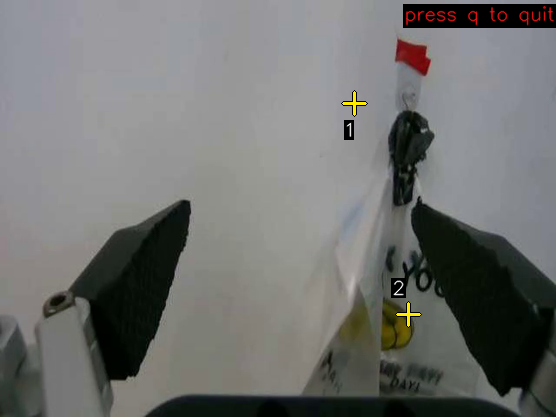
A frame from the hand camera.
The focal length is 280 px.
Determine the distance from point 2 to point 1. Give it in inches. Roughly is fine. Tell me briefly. A string stretched from point 2 to point 1 would measure 11 inches.
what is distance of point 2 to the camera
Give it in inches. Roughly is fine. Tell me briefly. The estimated depth of point 2 from the camera is 18 inches.
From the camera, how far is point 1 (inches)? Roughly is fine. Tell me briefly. The distance from the camera to point 1 is 17 inches.
